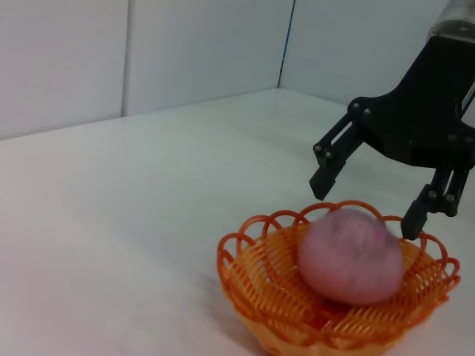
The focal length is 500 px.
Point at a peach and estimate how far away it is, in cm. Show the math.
Location: (349, 256)
Endpoints: (305, 233), (401, 284)
Apparent size = sqrt((401 - 305)**2 + (284 - 233)**2) = 109 px
True size ~ 6.0 cm
Distance from the camera = focal length * true size / apparent size = 500 * 6.0 / 109 = 27.5 cm
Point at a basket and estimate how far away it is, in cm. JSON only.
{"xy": [265, 290], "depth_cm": 28.6}
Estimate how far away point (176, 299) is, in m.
0.285
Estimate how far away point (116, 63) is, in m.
0.517
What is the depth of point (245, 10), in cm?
68.6
